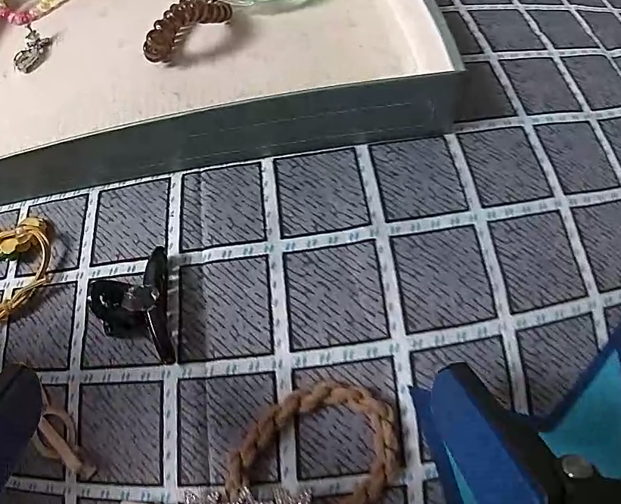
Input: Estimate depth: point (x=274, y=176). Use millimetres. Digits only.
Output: 186
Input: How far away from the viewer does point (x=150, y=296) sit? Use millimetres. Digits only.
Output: 150
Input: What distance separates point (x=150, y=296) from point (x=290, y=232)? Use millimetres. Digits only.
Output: 57
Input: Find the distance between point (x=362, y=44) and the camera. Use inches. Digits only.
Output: 8.5
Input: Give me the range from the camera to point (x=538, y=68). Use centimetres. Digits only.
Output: 20.5
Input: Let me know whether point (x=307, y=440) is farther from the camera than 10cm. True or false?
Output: True
